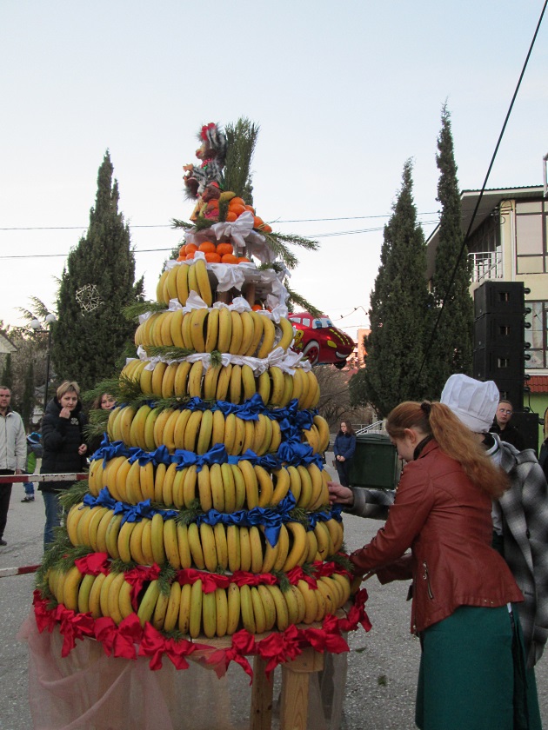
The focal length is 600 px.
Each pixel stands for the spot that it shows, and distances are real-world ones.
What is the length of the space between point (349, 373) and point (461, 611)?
148ft

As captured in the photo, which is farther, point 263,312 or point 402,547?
point 263,312

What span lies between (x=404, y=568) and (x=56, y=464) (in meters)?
3.80

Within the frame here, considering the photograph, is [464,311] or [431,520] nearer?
[431,520]

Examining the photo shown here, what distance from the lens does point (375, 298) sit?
2011 cm

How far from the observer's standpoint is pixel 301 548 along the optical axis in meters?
2.39

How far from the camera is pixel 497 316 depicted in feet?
24.9

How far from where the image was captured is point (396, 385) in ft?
61.8

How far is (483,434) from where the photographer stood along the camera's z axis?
2.59 m

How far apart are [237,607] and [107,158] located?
20762mm

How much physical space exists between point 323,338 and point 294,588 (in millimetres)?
7118

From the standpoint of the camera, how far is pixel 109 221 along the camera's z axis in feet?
66.0

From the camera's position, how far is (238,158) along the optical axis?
3.28 meters

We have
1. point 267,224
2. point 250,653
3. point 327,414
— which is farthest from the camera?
point 327,414

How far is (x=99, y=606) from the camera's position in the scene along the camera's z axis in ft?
7.57

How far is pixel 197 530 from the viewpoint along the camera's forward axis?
90.9 inches

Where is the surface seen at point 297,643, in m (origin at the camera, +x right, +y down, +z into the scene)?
(0.09, 1.03, 2.21)

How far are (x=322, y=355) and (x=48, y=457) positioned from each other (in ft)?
16.2

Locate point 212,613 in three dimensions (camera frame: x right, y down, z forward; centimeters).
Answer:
(-22, 91, 220)

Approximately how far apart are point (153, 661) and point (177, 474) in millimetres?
666

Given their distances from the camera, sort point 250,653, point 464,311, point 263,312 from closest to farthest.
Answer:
point 250,653
point 263,312
point 464,311

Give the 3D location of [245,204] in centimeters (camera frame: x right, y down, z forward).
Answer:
(-16, -89, 332)

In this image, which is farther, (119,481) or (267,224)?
(267,224)
